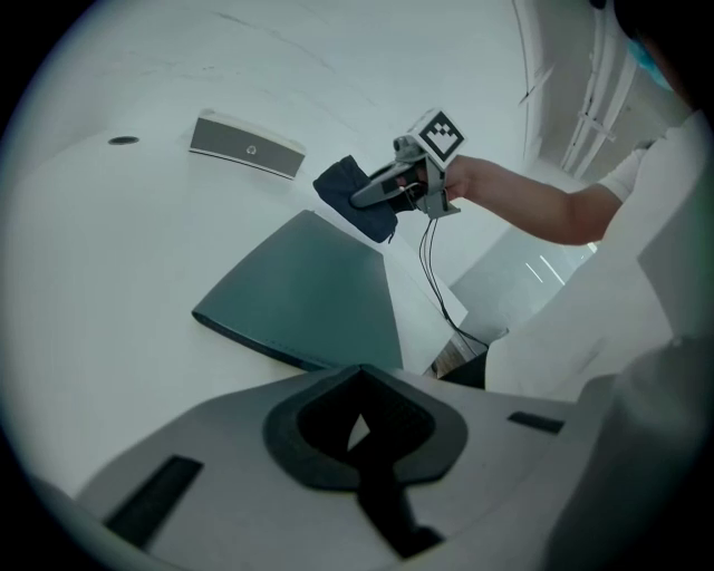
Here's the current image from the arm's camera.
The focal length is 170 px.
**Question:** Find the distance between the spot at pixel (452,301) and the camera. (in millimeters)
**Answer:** The spot at pixel (452,301) lies at roughly 412 mm from the camera.

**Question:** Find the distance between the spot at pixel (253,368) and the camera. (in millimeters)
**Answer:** The spot at pixel (253,368) lies at roughly 76 mm from the camera.

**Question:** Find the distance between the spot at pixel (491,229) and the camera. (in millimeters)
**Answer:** The spot at pixel (491,229) lies at roughly 1699 mm from the camera.

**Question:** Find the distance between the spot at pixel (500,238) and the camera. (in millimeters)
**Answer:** The spot at pixel (500,238) lies at roughly 1690 mm from the camera.

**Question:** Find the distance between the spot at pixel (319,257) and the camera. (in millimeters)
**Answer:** The spot at pixel (319,257) lies at roughly 167 mm from the camera.

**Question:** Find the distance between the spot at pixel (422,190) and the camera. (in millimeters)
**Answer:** The spot at pixel (422,190) lies at roughly 230 mm from the camera.

